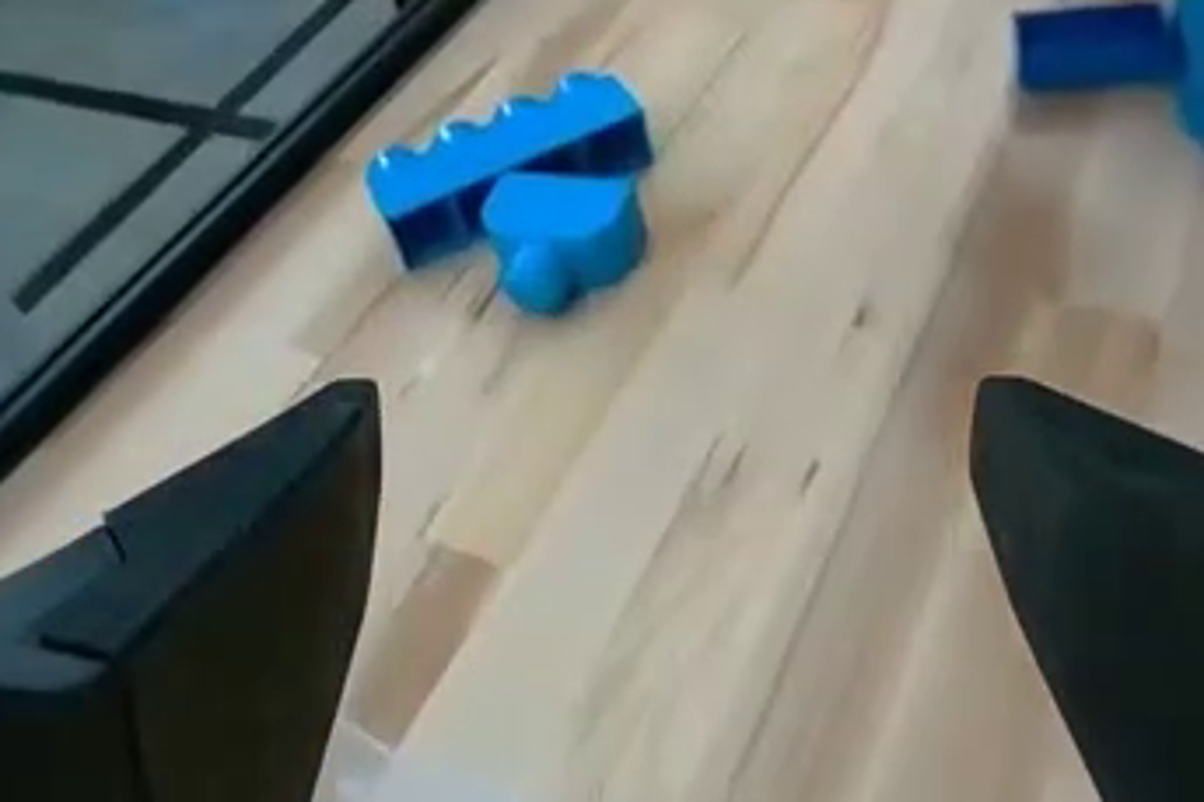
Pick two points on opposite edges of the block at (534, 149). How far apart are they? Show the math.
Actual size ≈ 12.4 cm
Edge pixels: (383, 216), (636, 105)
Apparent size = √((636 − 383)² + (216 − 105)²) = 276 px
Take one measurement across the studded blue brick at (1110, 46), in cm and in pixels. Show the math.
Actual size ≈ 6.7 cm
Edge pixels: (1018, 53), (1179, 41)
Apparent size = √((1179 − 1018)² + (53 − 41)²) = 161 px
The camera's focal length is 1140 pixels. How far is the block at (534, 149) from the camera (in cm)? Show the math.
Distance = focal length × actual size / apparent size = 1140 × 12.4 / 276 = 51.2 cm
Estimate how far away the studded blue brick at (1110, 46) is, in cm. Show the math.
Distance = focal length × actual size / apparent size = 1140 × 6.7 / 161 = 47.4 cm
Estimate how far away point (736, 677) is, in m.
0.343
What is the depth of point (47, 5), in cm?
286.8
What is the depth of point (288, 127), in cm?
59.5
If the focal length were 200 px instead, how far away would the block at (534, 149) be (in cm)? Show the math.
Distance = focal length × actual size / apparent size = 200 × 12.4 / 276 = 9.0 cm
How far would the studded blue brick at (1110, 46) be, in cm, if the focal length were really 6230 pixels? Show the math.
Distance = focal length × actual size / apparent size = 6230 × 6.7 / 161 = 259.3 cm
